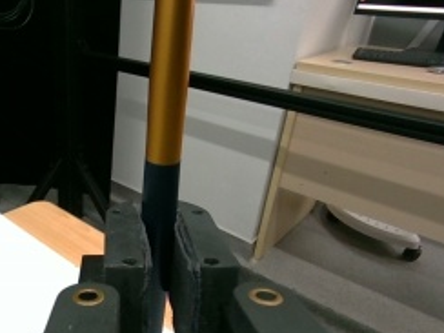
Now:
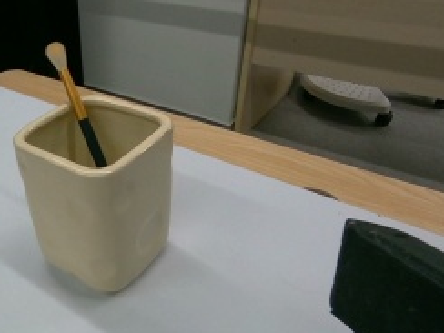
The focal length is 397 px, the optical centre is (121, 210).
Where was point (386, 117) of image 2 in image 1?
[415, 252]
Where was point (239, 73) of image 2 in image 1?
[266, 194]
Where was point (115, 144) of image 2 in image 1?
out of view
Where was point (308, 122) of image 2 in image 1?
[332, 246]
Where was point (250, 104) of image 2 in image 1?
[274, 224]
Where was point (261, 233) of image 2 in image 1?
out of view
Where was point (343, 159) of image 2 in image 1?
[369, 294]
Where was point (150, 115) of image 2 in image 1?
out of view
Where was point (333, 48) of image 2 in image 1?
[365, 186]
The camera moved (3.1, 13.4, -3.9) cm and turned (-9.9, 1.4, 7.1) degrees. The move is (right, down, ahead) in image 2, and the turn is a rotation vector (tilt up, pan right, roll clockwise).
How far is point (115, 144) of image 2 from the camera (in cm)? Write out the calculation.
Match in image 1: out of view, so can't triangulate
Depth by eye ≈ 28.9 cm
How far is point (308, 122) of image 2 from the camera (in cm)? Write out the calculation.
Match in image 1: (332, 246)
Lens distortion: small
With the camera's turn undone = (332, 246) rotated by (9.9, -1.4, -7.1) degrees = (319, 152)
Disparity in y = 152 − 122 = 30 px
Pixels from centre = 152 − 210 = -58 px
Depth = (focal length × move down − pixels from centre × move ahead) ÷ disparity = (397 × 13.4 − (-58) × (-3.9)) ÷ 30 = (5319.8 − 226.2) ÷ 30 = 5093.6 ÷ 30 = 169.8 cm
